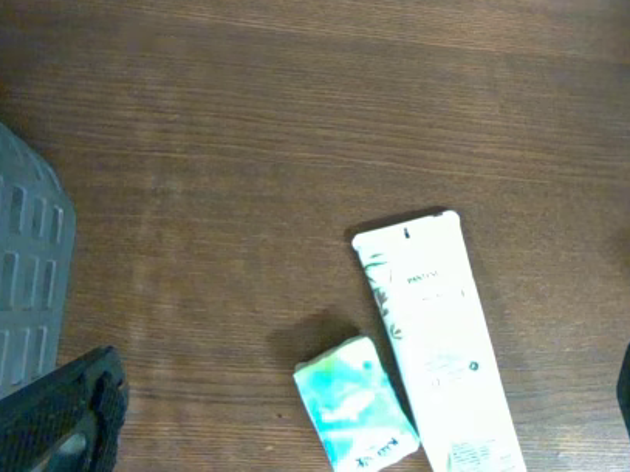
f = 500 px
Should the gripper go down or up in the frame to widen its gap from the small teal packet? up
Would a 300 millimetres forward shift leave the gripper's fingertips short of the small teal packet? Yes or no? no
